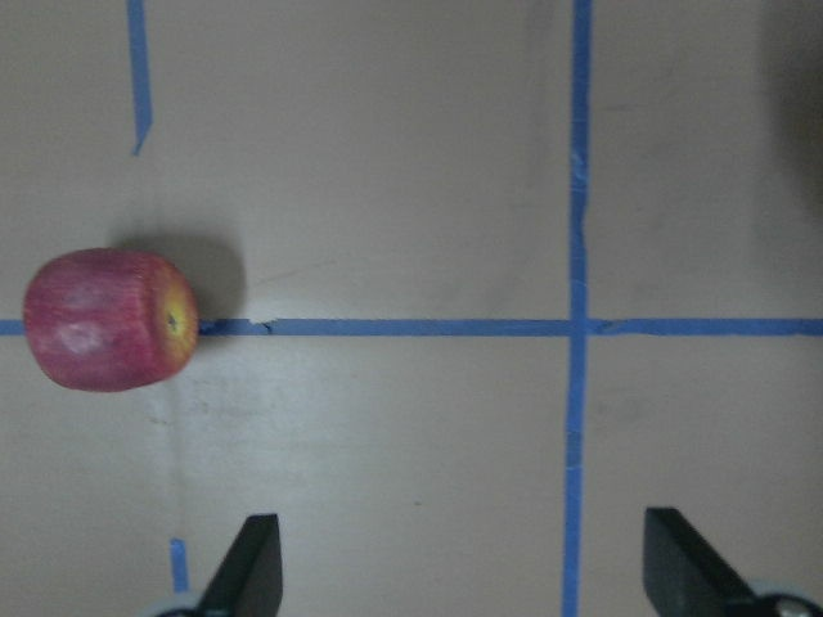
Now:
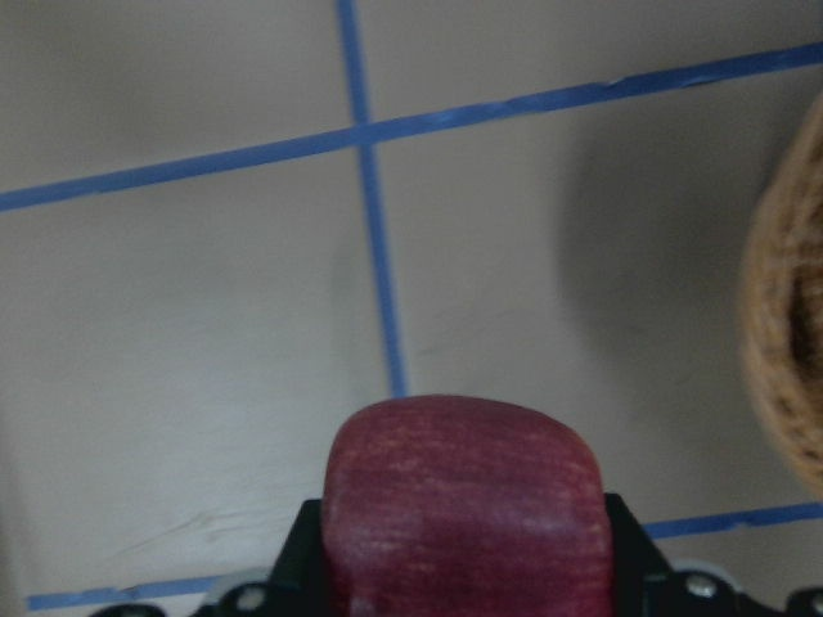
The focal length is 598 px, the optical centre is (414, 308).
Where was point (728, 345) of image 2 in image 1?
out of view
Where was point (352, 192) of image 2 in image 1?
out of view
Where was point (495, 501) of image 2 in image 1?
moved
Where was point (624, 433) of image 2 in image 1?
out of view
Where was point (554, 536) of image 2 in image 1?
moved
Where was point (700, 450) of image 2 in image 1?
out of view
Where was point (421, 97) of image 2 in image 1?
out of view
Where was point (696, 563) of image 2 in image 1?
out of view
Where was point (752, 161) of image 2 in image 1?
out of view
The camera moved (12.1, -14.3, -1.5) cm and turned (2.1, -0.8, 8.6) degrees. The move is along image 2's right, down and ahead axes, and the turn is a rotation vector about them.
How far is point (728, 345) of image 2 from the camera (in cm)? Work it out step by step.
Match in image 1: out of view, so can't triangulate
Depth by eye: about 32.4 cm
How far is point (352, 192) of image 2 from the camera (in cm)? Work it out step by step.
Match in image 1: out of view, so can't triangulate
Depth by eye: about 32.3 cm
